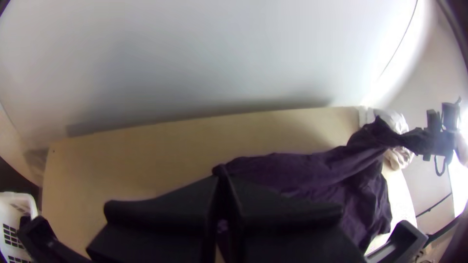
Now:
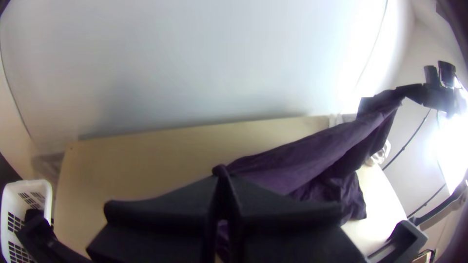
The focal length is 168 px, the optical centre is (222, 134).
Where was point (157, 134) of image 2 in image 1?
[160, 126]
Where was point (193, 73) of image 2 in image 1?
[210, 42]
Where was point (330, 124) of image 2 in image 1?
[361, 118]
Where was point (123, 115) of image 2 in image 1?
[115, 99]
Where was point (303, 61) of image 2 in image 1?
[341, 42]
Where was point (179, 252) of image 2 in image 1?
on the gripper
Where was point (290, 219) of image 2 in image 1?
on the gripper
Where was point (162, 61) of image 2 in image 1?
[167, 24]
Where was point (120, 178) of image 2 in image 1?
[111, 194]
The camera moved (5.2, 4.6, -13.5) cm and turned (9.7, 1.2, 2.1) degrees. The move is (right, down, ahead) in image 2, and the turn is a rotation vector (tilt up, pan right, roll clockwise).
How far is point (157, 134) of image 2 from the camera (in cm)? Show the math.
Match in image 1: (160, 126)
Lens distortion: small
With the camera's turn undone = (160, 126) rotated by (-9.7, -1.2, -2.1) degrees = (156, 157)
Shift in y = 157 − 134 = 23 px
Pixels from centre = 157 − 134 = 23 px
Depth = (focal length × move down − pixels from centre × move ahead) ÷ shift = (168 × 4.6 − 23 × (-13.5)) ÷ 23 = (772.8 − (-310.5)) ÷ 23 = 1083.3 ÷ 23 = 47.1 cm
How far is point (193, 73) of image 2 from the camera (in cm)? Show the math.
Match in image 1: (210, 42)
Lens distortion: too large to triangulate
Depth ≈ 50.3 cm
